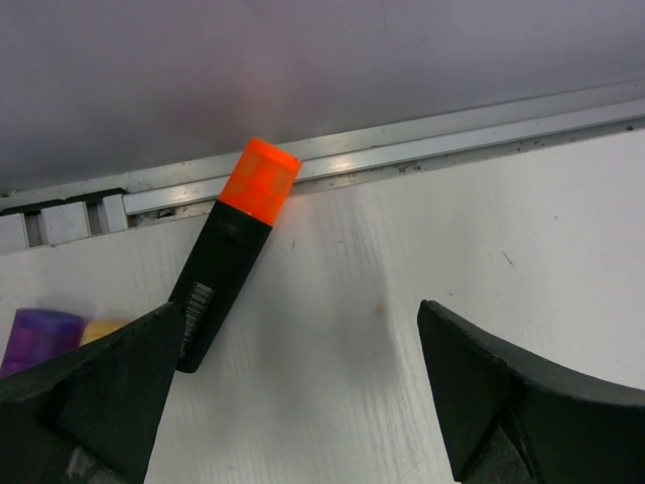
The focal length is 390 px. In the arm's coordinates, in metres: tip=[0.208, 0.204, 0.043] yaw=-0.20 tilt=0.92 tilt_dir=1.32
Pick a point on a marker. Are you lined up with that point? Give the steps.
Marker: pixel (240, 221)
Going straight down, the gripper lands at: (305, 303)
Gap right in the image ≈ -0.028 m
Gap up in the image ≈ 0.036 m
Image right, in the arm's axes = (cos(yaw), sin(yaw)) = (cos(-0.20), sin(-0.20)) = (0.980, -0.199)
Image up, in the arm's axes = (-sin(yaw), cos(yaw)) = (0.199, 0.980)
Move = gap right × image right + gap up × image up = -0.028 × (0.980, -0.199) + 0.036 × (0.199, 0.980) = (-0.020, 0.041) m
New position = tip + move = (0.208, 0.204) + (-0.020, 0.041) = (0.188, 0.245) m
Length of the move = √((-0.020)² + 0.041²) = 0.046 m
Lined up (within 0.02 m)? 0.046 ≥ 0.02, so no
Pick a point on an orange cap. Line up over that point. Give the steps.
Orange cap: pixel (263, 176)
Going straight down, the gripper lands at: (305, 303)
Gap right in the image ≈ -0.018 m
Gap up in the image ≈ 0.055 m
Image right, in the arm's axes = (cos(yaw), sin(yaw)) = (cos(-0.20), sin(-0.20)) = (0.980, -0.199)
Image up, in the arm's axes = (-sin(yaw), cos(yaw)) = (0.199, 0.980)
Move = gap right × image right + gap up × image up = -0.018 × (0.980, -0.199) + 0.055 × (0.199, 0.980) = (-0.007, 0.057) m
New position = tip + move = (0.208, 0.204) + (-0.007, 0.057) = (0.201, 0.261) m
Length of the move = √((-0.007)² + 0.057²) = 0.057 m
Lined up before the move (within 0.02 m)? 0.057 ≥ 0.02, so no
